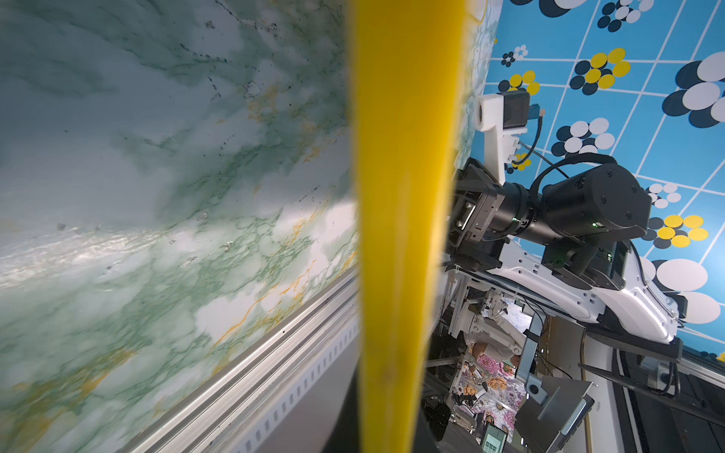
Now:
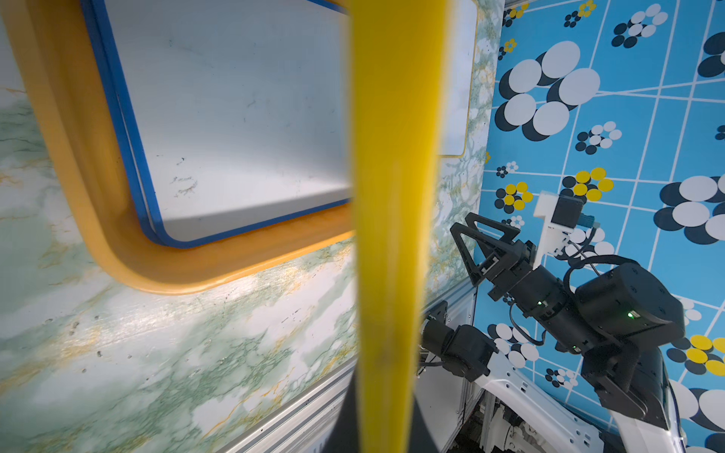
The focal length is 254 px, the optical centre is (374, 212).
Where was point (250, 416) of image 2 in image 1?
[270, 317]
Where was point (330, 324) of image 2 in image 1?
[351, 212]
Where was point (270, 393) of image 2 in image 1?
[290, 290]
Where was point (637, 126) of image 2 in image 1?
out of view
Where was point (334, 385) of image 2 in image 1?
[353, 282]
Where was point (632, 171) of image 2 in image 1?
[653, 50]
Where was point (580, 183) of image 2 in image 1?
[594, 68]
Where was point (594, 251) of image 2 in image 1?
[594, 145]
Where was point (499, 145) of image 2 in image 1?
[509, 24]
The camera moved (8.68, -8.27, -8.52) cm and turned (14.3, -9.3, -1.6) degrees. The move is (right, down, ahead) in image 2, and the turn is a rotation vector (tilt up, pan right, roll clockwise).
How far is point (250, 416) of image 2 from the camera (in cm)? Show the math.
Same point in image 1: (270, 317)
Lens distortion: small, but non-square pixels can throw off triangulation
Depth by eye ≈ 31.1 cm
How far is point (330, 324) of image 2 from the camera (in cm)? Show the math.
Same point in image 1: (351, 212)
Lens distortion: small
Corrected for the turn = (351, 212) rotated by (-14.3, 9.3, 1.6) degrees = (392, 277)
Disparity in x = 392 - 330 = 62 px
Pixels from centre = 392 - 374 = 18 px
Depth = (focal length × move right - pixels from centre × move ahead) / disparity = (254 × 8.68 - 18 × (-8.52)) / 62 = (2204.72 - (-153.36)) / 62 = 2358.08 / 62 = 38.0 cm
